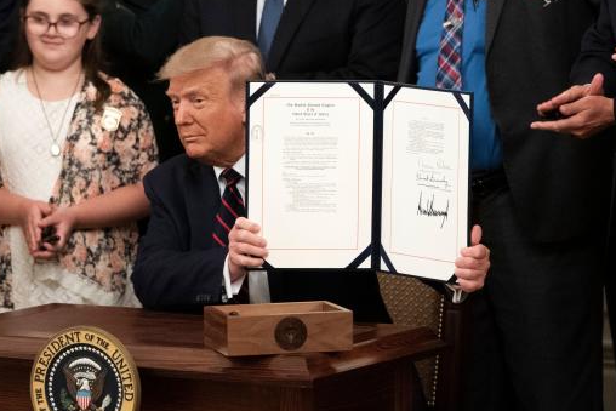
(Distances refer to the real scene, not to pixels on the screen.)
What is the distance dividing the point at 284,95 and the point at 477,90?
1.09 meters

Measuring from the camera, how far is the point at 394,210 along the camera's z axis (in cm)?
377

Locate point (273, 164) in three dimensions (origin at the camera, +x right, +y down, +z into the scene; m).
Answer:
(-0.08, -0.10, 3.77)

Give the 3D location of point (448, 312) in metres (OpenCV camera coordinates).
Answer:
(0.37, 0.28, 4.28)

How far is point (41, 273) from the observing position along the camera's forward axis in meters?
4.80

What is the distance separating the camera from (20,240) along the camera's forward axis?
15.8 ft

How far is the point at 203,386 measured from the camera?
358 cm

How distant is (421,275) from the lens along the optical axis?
3767mm

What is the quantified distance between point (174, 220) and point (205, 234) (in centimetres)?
10

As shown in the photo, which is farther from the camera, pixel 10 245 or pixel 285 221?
pixel 10 245

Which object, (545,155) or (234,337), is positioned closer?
(234,337)

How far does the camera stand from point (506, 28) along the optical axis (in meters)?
4.65

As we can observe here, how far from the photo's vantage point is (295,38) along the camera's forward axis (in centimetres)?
489

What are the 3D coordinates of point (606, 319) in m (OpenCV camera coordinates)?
(1.13, 0.43, 6.20)

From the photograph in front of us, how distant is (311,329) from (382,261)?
0.34 meters

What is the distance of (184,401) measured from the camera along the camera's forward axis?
11.8ft

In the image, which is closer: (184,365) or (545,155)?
(184,365)

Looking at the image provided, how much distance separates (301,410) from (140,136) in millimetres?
1674

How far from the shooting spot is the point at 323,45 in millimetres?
4882

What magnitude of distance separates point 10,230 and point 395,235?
5.02 feet

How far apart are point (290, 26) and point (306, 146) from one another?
4.02ft
